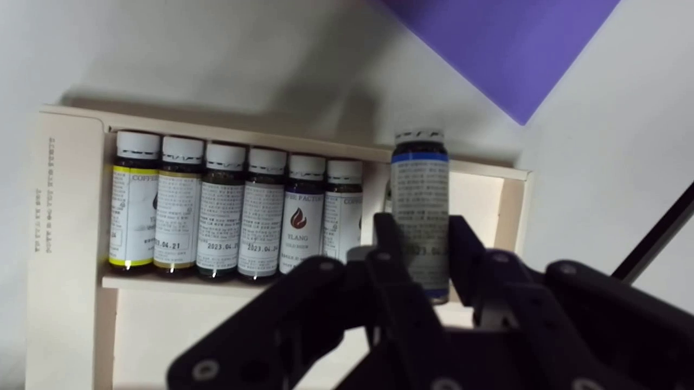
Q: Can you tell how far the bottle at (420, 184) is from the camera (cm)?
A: Roughly 16.5 centimetres.
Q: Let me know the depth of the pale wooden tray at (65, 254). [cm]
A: Its depth is about 21.9 centimetres.
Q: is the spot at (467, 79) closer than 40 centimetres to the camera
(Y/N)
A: Y
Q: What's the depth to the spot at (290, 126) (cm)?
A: Approximately 24.8 centimetres.
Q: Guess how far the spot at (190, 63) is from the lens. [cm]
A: 23.5 centimetres from the camera.
